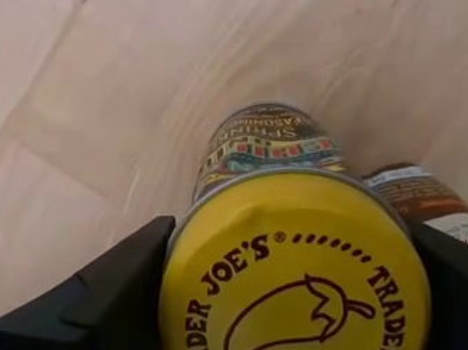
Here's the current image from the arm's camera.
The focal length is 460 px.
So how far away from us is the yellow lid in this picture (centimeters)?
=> 7.6 cm
